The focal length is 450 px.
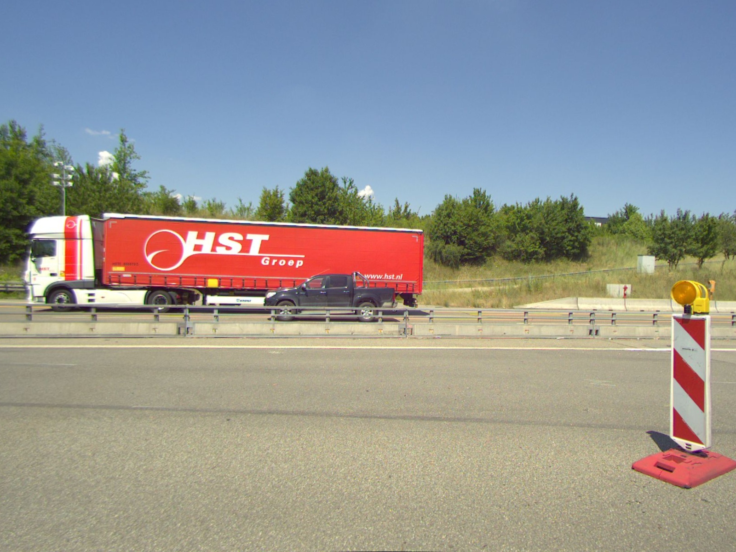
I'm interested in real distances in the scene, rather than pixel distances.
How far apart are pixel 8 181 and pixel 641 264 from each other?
157 feet

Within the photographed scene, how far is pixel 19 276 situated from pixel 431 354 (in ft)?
93.2

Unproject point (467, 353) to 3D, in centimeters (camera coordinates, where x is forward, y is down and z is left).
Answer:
(911, 151, -202)

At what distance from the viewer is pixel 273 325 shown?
12556 mm

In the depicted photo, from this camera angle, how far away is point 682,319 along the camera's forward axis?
12.2 feet

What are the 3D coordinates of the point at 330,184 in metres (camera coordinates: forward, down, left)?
(44.10, -8.53, 3.53)

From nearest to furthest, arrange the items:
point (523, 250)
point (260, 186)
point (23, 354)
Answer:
point (23, 354) < point (260, 186) < point (523, 250)

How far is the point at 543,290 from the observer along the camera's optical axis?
107 feet

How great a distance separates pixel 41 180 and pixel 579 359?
36185 millimetres

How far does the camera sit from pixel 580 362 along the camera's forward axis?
8.29 m

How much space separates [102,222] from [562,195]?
166 feet

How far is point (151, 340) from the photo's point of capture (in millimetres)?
10274

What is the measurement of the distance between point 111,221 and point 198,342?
1237 centimetres

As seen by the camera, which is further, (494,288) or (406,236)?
(494,288)

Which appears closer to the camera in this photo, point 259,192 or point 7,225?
point 7,225

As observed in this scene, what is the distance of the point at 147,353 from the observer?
841cm

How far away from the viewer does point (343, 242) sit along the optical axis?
2062 centimetres

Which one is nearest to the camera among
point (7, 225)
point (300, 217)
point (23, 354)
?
point (23, 354)

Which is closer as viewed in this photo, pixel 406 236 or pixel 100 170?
pixel 406 236

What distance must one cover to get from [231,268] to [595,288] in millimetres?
26999

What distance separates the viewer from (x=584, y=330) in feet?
45.2

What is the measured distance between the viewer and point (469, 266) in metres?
47.2

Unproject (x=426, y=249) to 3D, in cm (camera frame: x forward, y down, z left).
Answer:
(2109, -120, -275)
